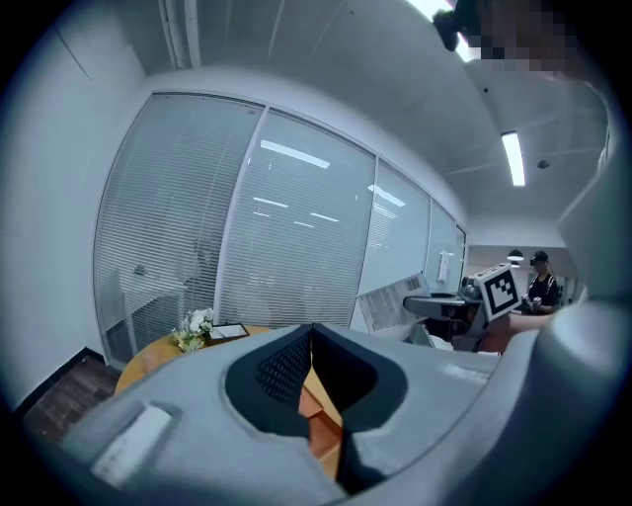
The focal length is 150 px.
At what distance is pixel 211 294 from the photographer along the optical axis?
2.783 ft

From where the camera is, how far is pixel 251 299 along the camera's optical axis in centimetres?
95.3

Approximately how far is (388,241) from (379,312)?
4.403 ft

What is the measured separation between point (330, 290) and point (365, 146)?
4.600 ft

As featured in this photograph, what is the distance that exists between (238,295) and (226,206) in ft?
1.976

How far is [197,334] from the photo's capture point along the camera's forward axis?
0.527m

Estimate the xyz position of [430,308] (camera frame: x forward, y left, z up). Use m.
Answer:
(0.192, -0.181, -0.092)

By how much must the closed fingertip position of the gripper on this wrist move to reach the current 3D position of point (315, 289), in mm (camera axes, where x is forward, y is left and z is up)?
(1022, 5, -245)

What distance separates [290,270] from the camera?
105.3cm

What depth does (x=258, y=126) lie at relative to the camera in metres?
0.883

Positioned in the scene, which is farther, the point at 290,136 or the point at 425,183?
the point at 425,183

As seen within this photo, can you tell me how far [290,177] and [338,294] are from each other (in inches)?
39.13

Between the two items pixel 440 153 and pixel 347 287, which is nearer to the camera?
pixel 347 287

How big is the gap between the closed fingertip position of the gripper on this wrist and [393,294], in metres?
0.189

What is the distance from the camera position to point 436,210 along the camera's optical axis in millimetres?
1860

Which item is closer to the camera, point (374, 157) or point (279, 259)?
point (279, 259)

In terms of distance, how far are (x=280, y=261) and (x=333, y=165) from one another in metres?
0.893

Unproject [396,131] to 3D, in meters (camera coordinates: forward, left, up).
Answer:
(1.497, -1.061, 1.550)

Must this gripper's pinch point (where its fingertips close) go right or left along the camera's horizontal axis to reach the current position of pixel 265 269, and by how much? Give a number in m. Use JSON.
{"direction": "left", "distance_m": 0.348}

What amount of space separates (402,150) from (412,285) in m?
2.092

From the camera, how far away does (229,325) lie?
2.351 feet

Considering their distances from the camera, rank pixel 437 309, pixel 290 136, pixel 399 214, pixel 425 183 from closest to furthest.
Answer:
pixel 437 309, pixel 290 136, pixel 399 214, pixel 425 183

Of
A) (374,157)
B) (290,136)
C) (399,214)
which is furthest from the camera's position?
(399,214)

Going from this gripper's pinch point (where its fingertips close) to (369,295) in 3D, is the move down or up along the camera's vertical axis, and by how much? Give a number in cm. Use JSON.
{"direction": "down", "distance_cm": 3.2}

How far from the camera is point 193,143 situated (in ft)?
2.392

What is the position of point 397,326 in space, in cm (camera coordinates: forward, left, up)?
(22.8, -14.6, -13.5)

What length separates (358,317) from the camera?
51.59 inches
